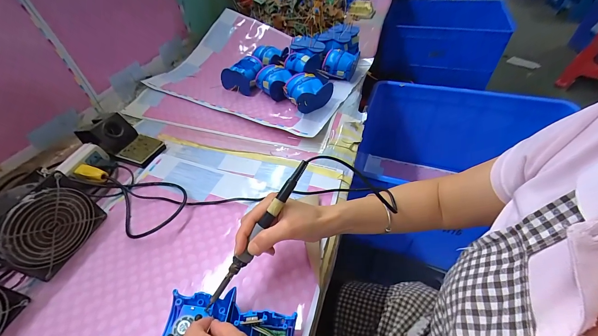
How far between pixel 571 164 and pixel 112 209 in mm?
607

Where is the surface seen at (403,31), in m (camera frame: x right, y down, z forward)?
(0.535, -0.698, 1.311)

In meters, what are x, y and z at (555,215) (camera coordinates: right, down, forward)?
(0.189, 0.035, 0.190)

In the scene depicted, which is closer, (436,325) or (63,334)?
(436,325)

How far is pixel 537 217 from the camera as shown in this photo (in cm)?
19.7

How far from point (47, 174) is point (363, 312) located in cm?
59.2

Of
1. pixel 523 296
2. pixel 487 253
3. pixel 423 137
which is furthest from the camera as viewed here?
pixel 423 137

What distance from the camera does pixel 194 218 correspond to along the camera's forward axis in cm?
43.5

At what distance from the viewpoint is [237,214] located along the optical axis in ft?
1.43

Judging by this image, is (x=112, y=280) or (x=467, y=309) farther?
(x=112, y=280)

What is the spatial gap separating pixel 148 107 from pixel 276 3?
1.746 feet

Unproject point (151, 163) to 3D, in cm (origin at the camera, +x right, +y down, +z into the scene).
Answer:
(-30.4, -1.0, 52.9)

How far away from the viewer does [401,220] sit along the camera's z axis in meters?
0.37

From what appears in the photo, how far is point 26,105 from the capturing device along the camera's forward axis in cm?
52.0

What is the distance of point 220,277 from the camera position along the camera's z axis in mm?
363

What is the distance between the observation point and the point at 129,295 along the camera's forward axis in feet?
1.16

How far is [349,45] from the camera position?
2.536 feet

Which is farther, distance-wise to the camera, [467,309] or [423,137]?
[423,137]

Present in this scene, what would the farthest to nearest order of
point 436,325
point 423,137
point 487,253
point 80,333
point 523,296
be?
point 423,137 → point 80,333 → point 436,325 → point 487,253 → point 523,296

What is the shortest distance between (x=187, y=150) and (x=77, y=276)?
0.28 meters

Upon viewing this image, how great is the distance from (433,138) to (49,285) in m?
1.14

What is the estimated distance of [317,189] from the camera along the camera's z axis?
469 mm

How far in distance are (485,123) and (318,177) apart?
80.5cm
